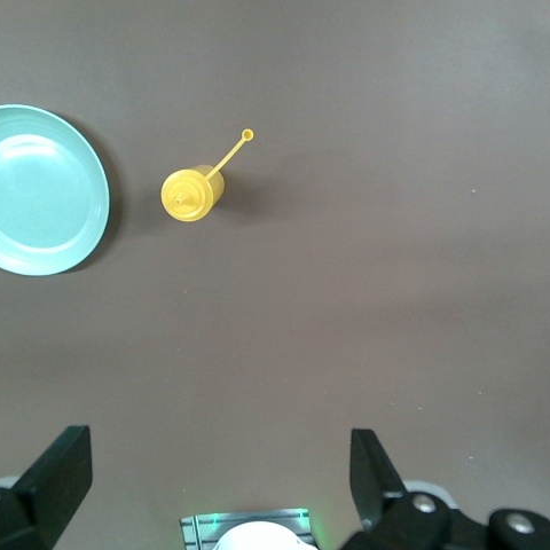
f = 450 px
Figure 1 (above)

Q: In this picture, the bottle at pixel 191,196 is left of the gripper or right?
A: Pretty sure it's left.
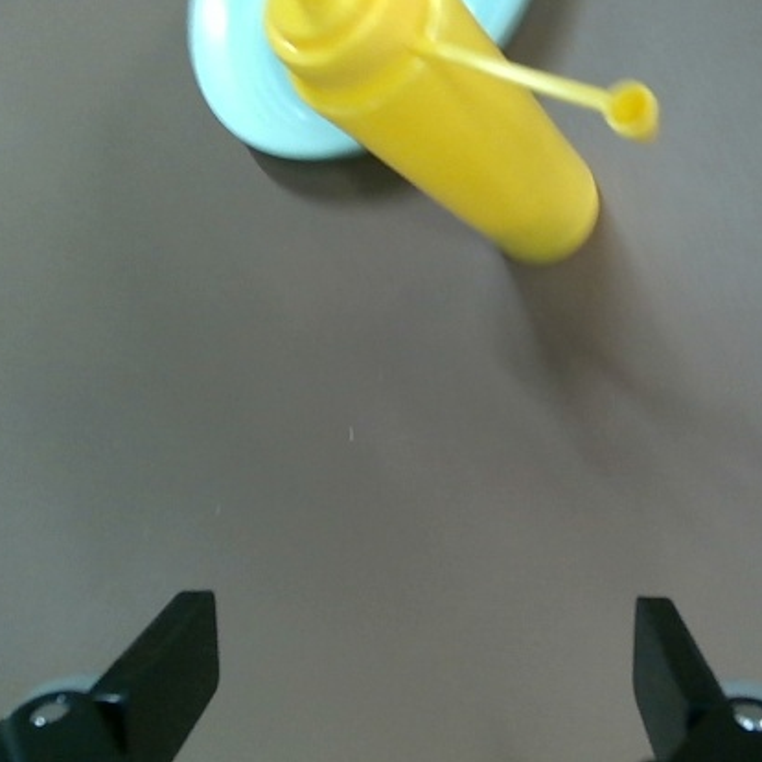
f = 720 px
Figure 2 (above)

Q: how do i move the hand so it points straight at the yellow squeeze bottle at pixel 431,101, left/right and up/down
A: 0.1 cm to the left and 11.9 cm up, then it's aligned.
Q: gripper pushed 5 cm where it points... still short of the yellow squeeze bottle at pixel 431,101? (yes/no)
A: no
